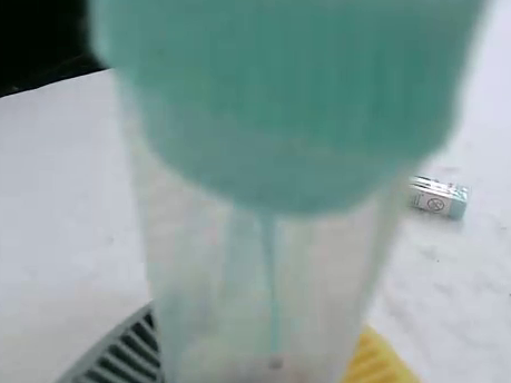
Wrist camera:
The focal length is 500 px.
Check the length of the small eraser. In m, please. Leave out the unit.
0.033
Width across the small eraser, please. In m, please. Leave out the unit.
0.020
